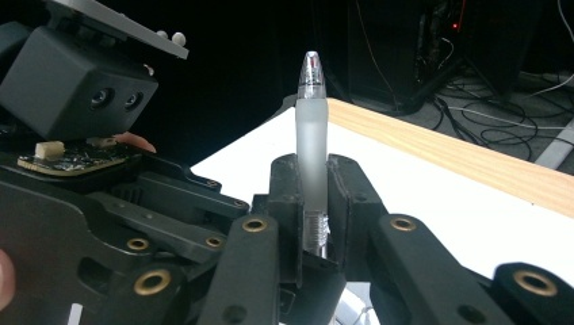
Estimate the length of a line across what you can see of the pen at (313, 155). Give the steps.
Actual size ≈ 1.3 cm
Edge pixels: (297, 155), (326, 155)
Size in pixels = 326 − 297 = 29 px
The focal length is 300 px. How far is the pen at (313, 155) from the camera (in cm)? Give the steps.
Distance = focal length × actual size / size in pixels = 300 × 1.3 / 29 = 13.4 cm
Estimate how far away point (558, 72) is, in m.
1.630
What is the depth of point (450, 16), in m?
1.634
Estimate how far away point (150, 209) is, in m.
0.112
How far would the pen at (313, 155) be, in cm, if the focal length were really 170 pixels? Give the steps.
Distance = focal length × actual size / size in pixels = 170 × 1.3 / 29 = 7.6 cm
